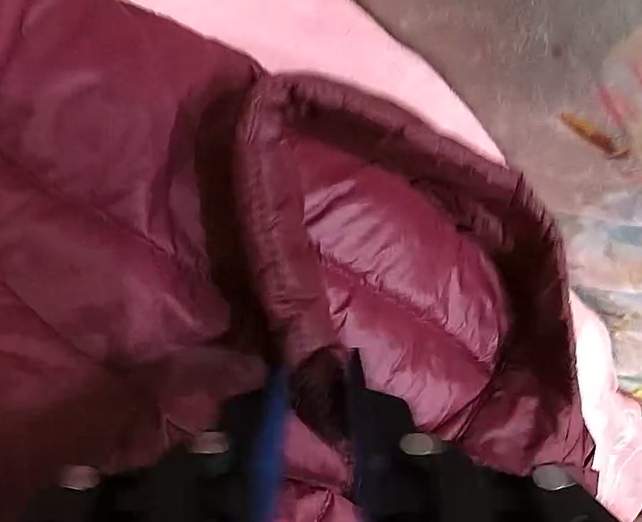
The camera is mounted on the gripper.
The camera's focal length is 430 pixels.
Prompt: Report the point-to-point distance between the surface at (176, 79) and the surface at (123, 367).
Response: The segment joining the surface at (176, 79) and the surface at (123, 367) has a length of 0.087 meters.

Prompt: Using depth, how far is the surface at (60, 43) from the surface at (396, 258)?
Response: From the surface at (60, 43) to the surface at (396, 258) it is 0.148 meters.

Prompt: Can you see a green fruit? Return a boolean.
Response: False

